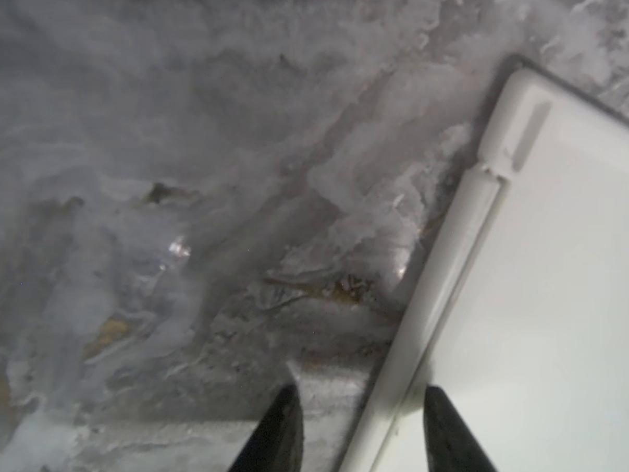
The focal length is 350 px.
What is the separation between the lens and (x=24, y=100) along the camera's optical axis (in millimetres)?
67

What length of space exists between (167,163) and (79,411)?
64 millimetres

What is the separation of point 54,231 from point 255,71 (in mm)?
50

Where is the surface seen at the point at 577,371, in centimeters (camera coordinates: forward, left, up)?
(9.7, -7.9, -3.8)

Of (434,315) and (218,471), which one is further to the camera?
(218,471)

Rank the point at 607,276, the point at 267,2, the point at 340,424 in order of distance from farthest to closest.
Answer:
the point at 340,424 → the point at 607,276 → the point at 267,2

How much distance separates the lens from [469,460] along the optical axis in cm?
6.7

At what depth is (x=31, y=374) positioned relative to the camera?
0.300 feet

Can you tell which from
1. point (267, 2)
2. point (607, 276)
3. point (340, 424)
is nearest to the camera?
point (267, 2)

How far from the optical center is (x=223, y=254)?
81mm

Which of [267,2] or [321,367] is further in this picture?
[321,367]

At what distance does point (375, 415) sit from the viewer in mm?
101

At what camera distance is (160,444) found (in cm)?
10.3

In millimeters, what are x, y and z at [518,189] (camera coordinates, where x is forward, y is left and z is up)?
(76, -48, 10)

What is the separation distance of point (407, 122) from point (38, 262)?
0.079m

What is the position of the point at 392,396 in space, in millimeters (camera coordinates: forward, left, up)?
(97, -22, -41)

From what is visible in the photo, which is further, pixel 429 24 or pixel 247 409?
pixel 247 409

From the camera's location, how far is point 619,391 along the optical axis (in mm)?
101

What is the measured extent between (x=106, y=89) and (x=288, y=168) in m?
0.034

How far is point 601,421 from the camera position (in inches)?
4.20

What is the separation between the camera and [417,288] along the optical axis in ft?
0.287

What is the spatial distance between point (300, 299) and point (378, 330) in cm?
2.3

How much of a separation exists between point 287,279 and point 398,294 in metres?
0.028
